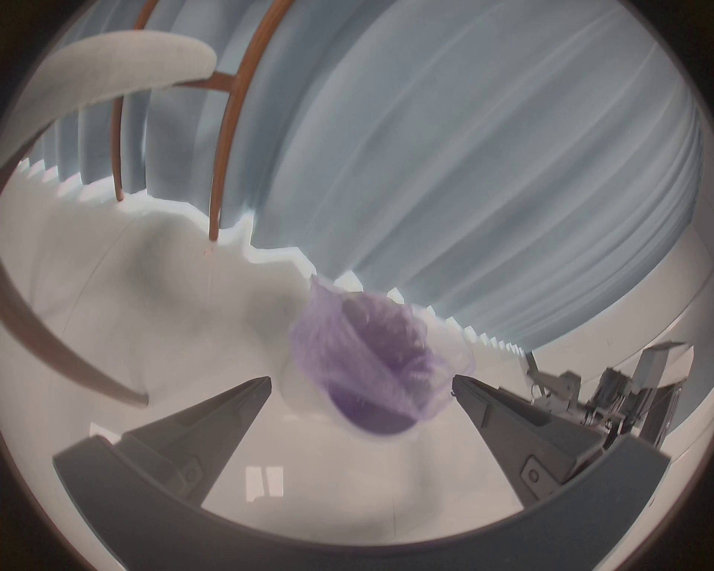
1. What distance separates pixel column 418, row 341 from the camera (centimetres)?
Around 33 cm.
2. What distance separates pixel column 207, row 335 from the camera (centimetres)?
Around 33 cm.
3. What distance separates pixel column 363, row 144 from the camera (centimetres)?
Around 35 cm.
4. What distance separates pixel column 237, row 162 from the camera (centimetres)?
Around 32 cm.
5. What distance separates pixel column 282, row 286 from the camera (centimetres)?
Around 51 cm.
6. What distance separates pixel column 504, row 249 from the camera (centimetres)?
Around 48 cm.
